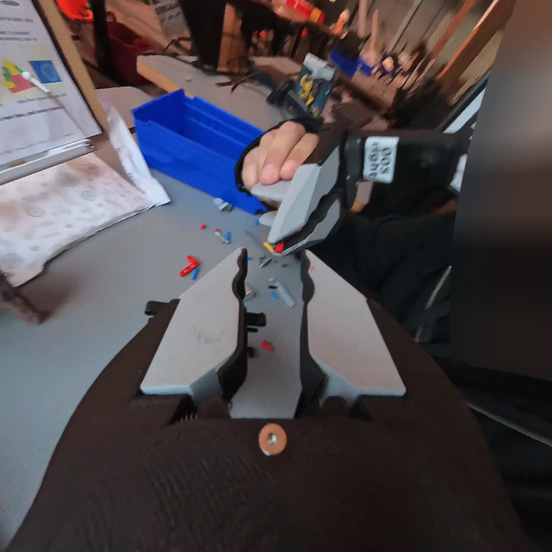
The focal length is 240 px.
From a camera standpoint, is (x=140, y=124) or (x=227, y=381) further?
(x=140, y=124)

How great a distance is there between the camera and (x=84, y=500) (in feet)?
0.14

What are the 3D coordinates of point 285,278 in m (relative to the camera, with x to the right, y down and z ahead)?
(0.019, 0.005, 0.475)

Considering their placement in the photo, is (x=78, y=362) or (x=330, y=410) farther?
(x=78, y=362)

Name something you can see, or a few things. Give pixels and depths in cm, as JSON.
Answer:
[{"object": "table", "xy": [84, 343], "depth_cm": 28.3}]

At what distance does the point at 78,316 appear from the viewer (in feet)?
0.97

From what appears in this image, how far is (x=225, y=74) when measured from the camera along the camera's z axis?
0.83 meters

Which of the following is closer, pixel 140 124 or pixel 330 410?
pixel 330 410

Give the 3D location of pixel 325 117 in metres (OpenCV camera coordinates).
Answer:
(0.211, -0.677, 1.010)

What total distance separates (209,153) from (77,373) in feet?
1.32

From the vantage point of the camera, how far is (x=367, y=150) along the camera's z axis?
0.23 meters

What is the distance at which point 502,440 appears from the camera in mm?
222

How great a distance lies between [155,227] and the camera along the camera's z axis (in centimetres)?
42.2

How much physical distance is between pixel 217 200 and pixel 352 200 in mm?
356

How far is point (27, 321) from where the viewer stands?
0.26m

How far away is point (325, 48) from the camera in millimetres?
4943

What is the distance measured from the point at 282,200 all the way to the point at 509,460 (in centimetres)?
30.0

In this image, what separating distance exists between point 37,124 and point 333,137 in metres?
0.41
